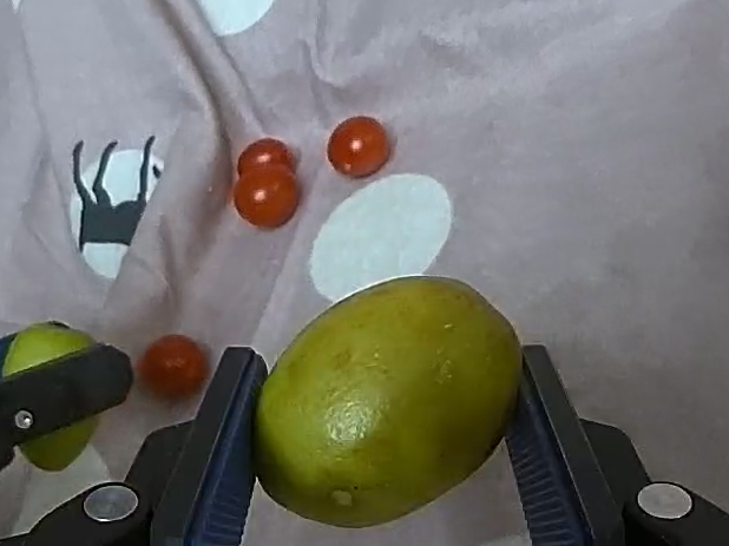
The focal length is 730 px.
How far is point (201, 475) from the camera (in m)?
0.086
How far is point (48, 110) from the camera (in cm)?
40.5
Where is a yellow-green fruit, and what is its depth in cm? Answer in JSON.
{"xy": [387, 403], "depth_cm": 10.0}
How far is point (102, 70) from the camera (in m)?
0.402
